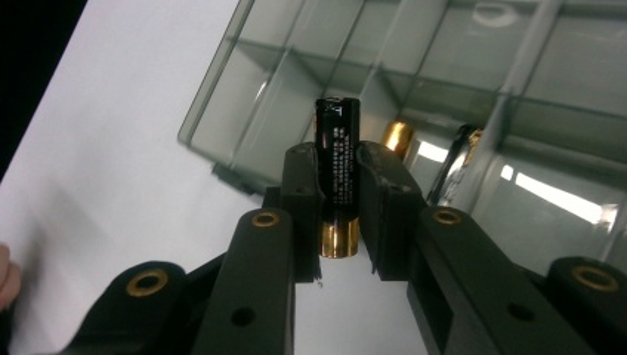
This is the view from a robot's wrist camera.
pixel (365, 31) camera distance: 0.184 m
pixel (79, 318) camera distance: 0.257 m
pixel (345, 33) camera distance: 0.185 m
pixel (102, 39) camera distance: 0.348 m
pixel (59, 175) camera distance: 0.324 m
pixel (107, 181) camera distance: 0.281 m
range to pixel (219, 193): 0.213 m
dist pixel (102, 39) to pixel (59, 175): 0.153 m
